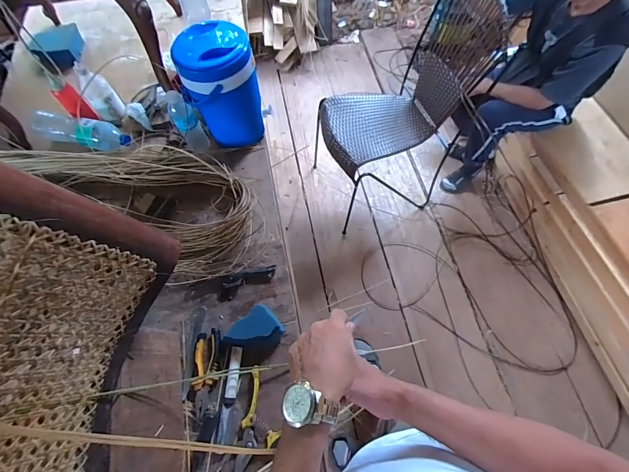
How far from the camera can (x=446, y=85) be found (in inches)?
47.97

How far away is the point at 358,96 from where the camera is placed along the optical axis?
137.1cm

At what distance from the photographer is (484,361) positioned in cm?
131.2

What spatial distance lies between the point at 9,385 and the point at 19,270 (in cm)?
14.5

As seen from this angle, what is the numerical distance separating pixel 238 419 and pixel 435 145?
160.9 centimetres

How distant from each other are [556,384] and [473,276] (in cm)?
49.1

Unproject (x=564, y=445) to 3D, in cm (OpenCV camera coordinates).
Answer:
(25.1, 21.0, 32.7)

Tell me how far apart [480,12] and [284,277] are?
42.86 inches

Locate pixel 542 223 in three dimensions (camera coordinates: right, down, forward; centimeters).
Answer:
(100.7, -5.6, 144.2)

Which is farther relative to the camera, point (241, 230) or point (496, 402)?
point (496, 402)

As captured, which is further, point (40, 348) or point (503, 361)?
point (503, 361)

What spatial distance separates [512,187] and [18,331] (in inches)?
70.79

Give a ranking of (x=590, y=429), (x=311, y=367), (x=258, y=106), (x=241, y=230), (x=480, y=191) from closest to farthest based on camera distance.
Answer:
(x=311, y=367) → (x=241, y=230) → (x=258, y=106) → (x=590, y=429) → (x=480, y=191)

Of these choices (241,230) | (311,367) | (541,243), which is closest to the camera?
(311,367)

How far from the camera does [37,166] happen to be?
85.8 centimetres

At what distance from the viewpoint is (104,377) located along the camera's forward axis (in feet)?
1.68

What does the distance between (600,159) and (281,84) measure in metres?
1.66

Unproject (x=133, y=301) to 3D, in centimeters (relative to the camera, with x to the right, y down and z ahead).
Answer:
(-28.8, 10.4, 51.8)

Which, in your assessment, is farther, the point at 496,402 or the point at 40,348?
the point at 496,402

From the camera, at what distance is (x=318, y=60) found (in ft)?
6.84

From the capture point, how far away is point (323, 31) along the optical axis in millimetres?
2058

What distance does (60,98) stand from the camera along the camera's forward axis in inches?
34.15

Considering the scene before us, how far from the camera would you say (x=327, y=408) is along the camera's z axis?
0.35 meters
